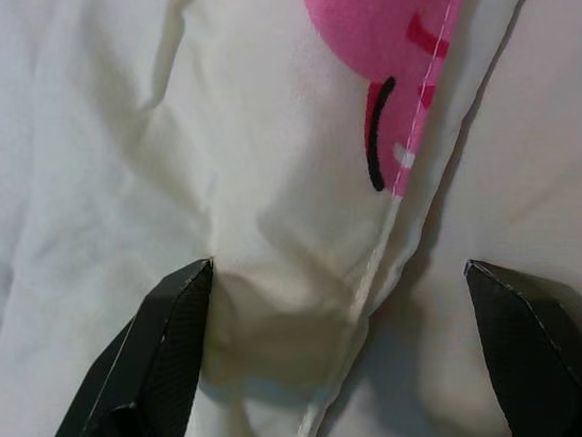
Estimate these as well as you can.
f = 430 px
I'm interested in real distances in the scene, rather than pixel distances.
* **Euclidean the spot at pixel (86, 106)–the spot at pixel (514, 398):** 11.8 centimetres
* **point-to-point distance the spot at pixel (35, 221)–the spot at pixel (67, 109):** 3.2 centimetres
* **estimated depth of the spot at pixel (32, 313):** 12.6 centimetres
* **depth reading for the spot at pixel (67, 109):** 11.3 centimetres
